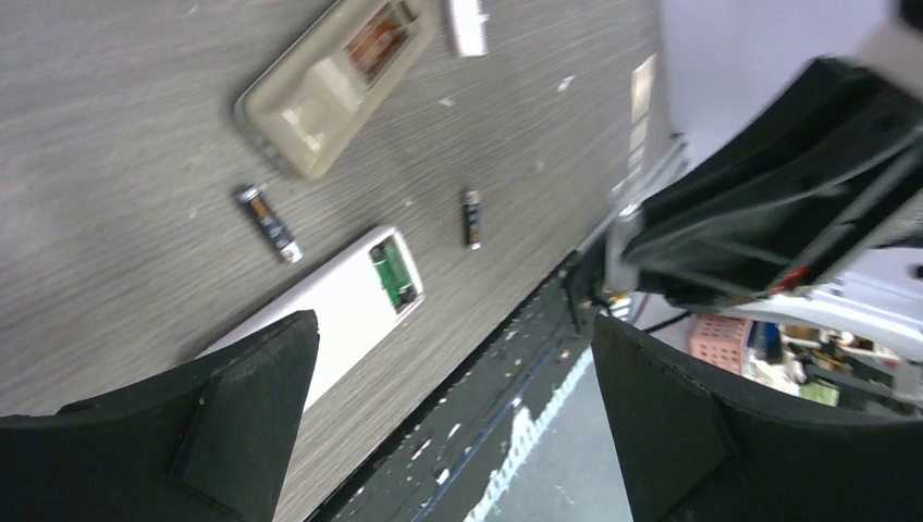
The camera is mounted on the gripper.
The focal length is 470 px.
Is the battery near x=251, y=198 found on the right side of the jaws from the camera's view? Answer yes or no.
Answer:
No.
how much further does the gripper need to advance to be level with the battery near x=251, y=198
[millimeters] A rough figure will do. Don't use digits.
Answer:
Seventy-nine millimetres.
